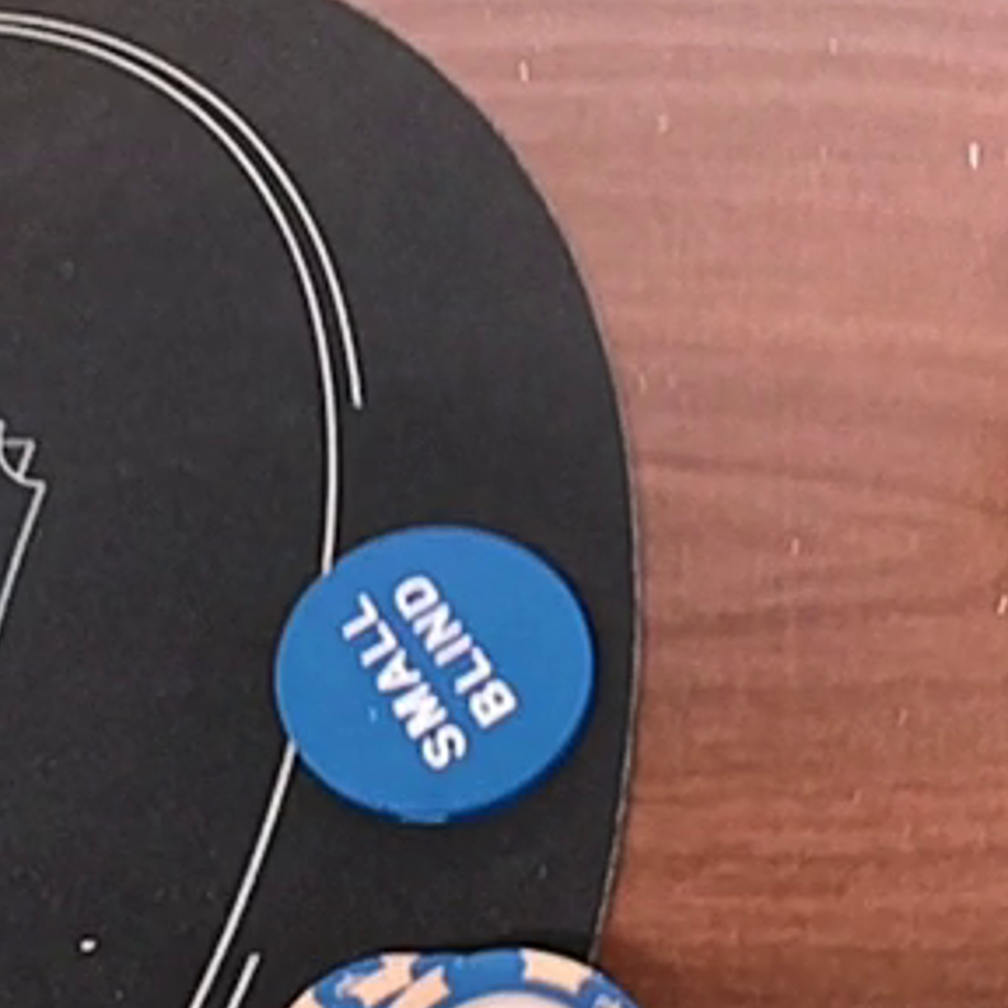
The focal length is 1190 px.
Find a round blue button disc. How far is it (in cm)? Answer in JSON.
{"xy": [435, 659], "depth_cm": 17.9}
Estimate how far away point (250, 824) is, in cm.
16.9
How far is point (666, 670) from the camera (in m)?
0.186
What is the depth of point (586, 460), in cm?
20.3
